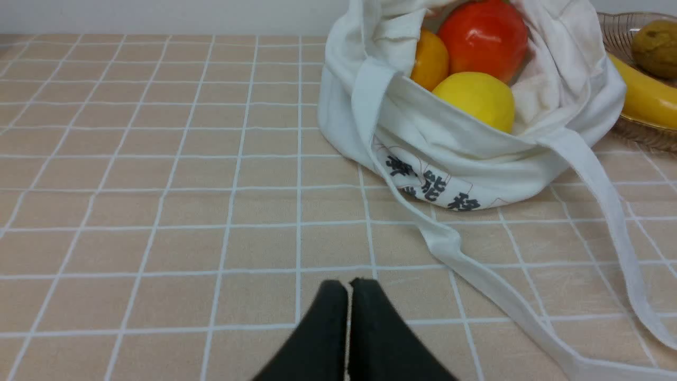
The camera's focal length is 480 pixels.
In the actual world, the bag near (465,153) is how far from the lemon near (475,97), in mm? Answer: 53
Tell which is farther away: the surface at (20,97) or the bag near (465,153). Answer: surface at (20,97)
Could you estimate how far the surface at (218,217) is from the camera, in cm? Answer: 32.0
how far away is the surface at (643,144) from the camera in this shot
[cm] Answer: 40.2
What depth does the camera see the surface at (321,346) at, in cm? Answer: 8.4
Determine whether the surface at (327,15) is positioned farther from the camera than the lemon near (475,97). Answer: Yes
